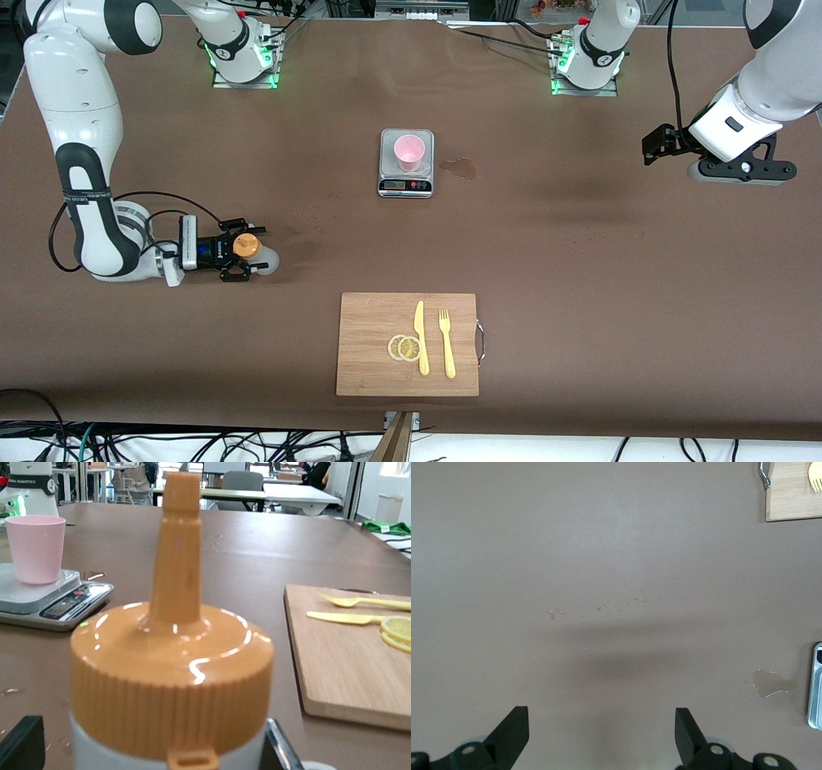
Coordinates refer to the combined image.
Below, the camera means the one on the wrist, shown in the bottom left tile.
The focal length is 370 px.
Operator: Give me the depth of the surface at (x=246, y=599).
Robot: 23.5in.
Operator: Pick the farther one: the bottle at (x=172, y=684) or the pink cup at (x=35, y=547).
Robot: The pink cup.
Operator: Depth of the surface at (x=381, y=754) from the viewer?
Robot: 11.8in.
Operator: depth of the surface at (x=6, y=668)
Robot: 14.2in.
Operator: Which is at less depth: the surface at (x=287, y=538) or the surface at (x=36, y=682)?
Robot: The surface at (x=36, y=682).
